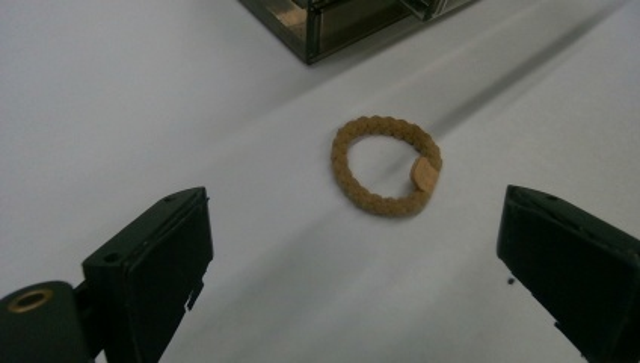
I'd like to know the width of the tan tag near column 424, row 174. 1.4 centimeters
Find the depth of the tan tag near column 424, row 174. 15.6 centimeters
